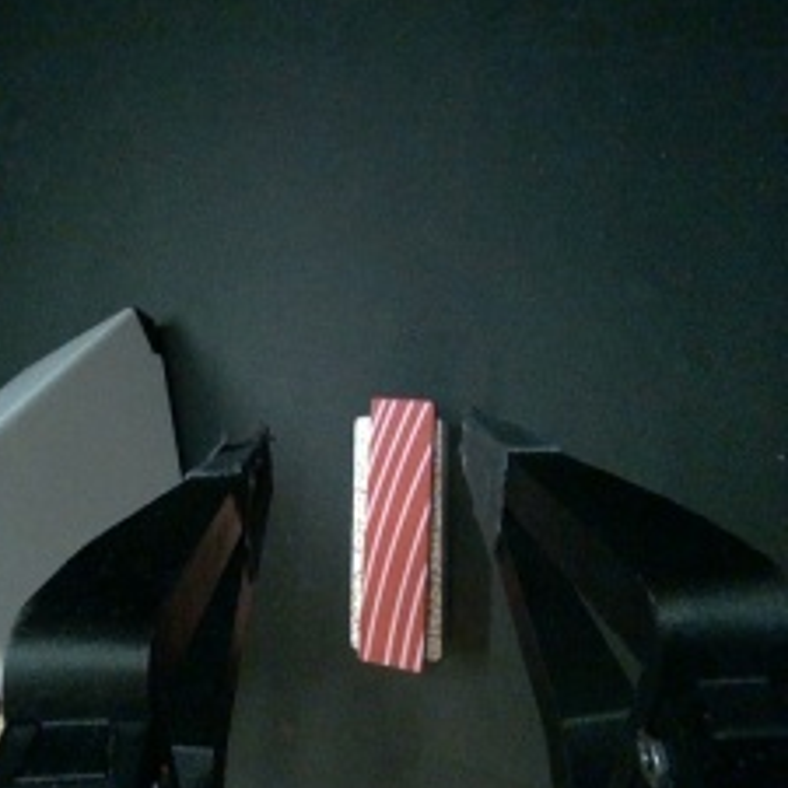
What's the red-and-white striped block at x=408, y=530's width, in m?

Edge to edge, the red-and-white striped block at x=408, y=530 spans 0.020m.

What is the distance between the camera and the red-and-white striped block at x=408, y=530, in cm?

Seen from the camera, the red-and-white striped block at x=408, y=530 lies at a depth of 18.8cm.

